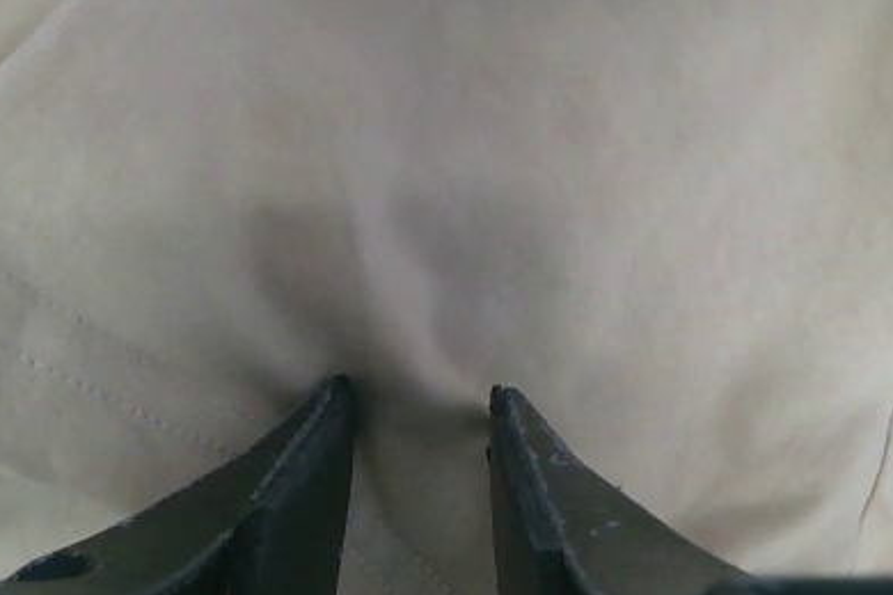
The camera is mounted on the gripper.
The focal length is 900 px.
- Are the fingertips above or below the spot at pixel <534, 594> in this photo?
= above
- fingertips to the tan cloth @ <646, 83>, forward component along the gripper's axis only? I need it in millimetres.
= 52
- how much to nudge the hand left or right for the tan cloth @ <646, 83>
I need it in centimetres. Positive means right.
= 4.0
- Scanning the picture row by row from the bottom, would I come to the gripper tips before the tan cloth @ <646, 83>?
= yes
